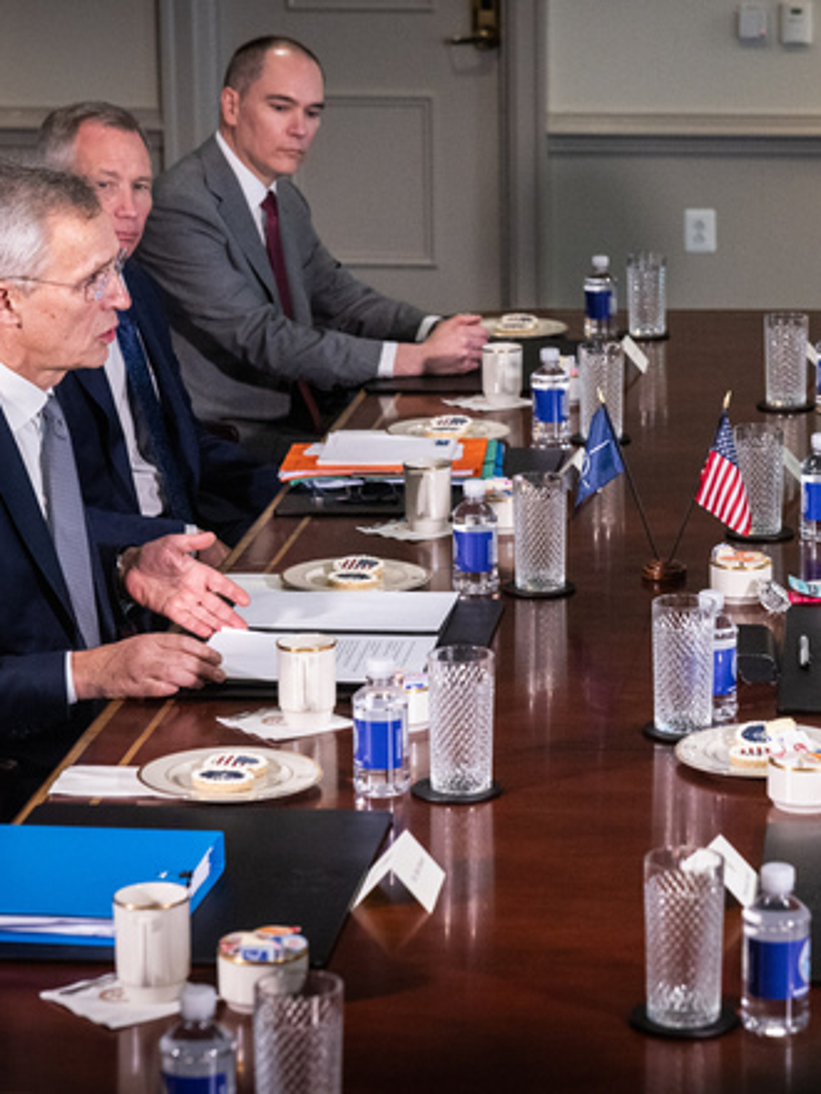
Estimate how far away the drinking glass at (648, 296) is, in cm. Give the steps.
Edge pixels: (645, 252), (646, 340)
Actual size ≈ 20.5 cm
Apparent size = √((646 - 645)² + (340 - 252)²) = 88 px
Focal length ≈ 2190 px
Distance from the camera = focal length × actual size / apparent size = 2190 × 20.5 / 88 = 510.2 cm
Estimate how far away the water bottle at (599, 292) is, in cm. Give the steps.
Edge pixels: (598, 254), (600, 338)
Actual size ≈ 19.5 cm
Apparent size = √((600 - 598)² + (338 - 254)²) = 84 px
Distance from the camera = focal length × actual size / apparent size = 2190 × 19.5 / 84 = 508.4 cm
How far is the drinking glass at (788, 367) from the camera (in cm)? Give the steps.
Edge pixels: (786, 311), (786, 411)
Actual size ≈ 19.8 cm
Apparent size = 411 - 311 = 100 px
Distance from the camera = focal length × actual size / apparent size = 2190 × 19.8 / 100 = 433.6 cm
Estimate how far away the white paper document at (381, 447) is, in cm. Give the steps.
Edge pixels: (321, 448), (461, 448)
Actual size ≈ 24.6 cm
Apparent size = 461 - 321 = 140 px
Distance from the camera = focal length × actual size / apparent size = 2190 × 24.6 / 140 = 384.8 cm
